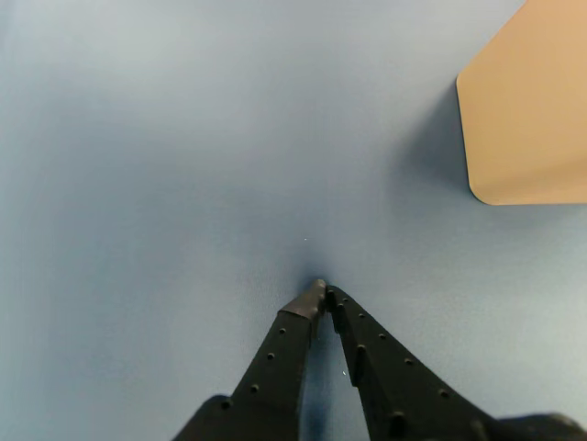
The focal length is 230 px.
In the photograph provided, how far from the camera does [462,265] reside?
0.118 metres

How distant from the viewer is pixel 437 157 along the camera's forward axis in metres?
0.125

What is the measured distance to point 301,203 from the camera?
0.127 metres

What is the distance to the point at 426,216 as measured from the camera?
12.2 centimetres

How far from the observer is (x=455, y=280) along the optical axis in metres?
0.118

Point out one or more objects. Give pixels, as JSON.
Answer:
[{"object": "box", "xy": [527, 118]}, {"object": "worktop", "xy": [165, 165]}]

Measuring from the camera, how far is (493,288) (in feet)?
0.382

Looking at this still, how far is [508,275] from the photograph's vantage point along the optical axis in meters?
0.116

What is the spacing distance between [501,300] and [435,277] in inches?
1.36

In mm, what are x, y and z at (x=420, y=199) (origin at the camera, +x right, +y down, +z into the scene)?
(73, -11, 123)

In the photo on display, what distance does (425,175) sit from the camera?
124 millimetres

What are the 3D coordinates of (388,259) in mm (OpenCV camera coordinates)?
(55, 21, 121)
